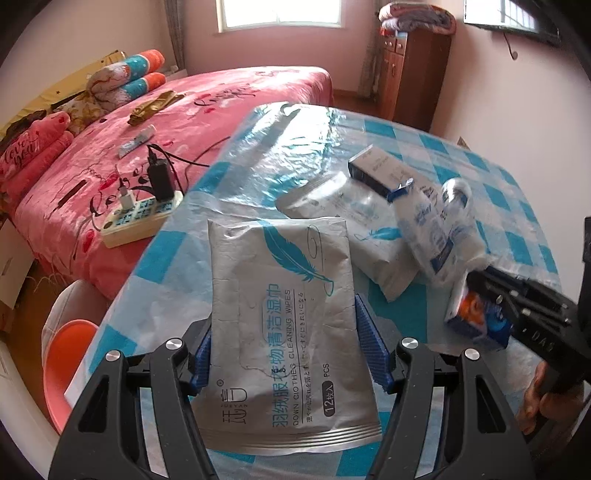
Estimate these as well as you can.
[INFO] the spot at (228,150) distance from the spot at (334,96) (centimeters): 241.3
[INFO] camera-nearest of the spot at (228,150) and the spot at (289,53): spot at (228,150)
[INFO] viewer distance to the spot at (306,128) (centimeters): 34.2
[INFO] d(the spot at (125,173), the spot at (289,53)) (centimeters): 237.2
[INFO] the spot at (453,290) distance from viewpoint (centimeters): 16.8
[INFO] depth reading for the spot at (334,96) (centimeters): 210.5
